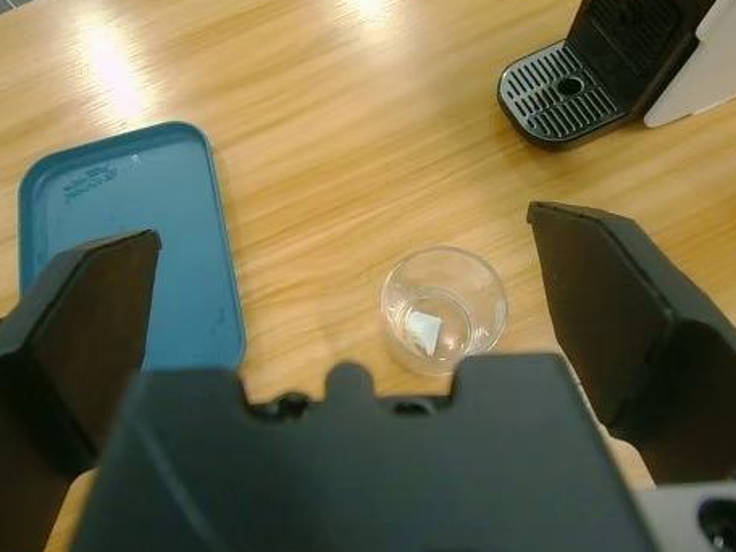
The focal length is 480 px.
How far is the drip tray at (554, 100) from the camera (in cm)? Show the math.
Physical size ≈ 8.4 cm
Opposite edges: (519, 60), (585, 137)
Apparent size = √((585 - 519)² + (137 - 60)²) = 101 px
Distance = focal length × physical size / apparent size = 480 × 8.4 / 101 = 39.9 cm
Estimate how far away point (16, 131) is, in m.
0.45
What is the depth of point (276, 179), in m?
0.41
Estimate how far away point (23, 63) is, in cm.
47.6
